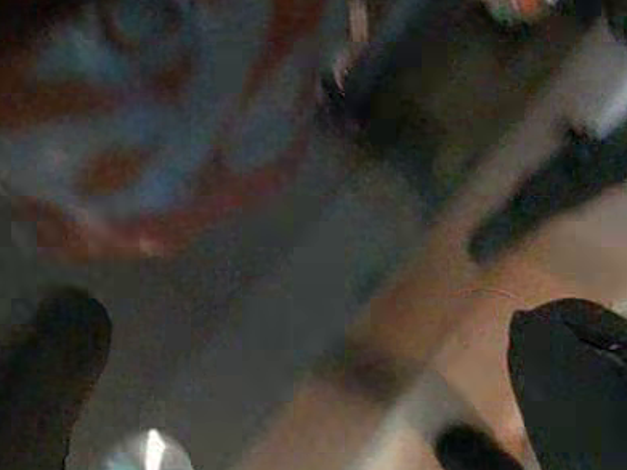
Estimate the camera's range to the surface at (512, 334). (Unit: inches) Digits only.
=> 4.0
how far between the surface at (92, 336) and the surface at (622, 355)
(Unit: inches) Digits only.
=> 2.7
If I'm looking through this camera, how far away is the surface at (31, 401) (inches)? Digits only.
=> 2.8
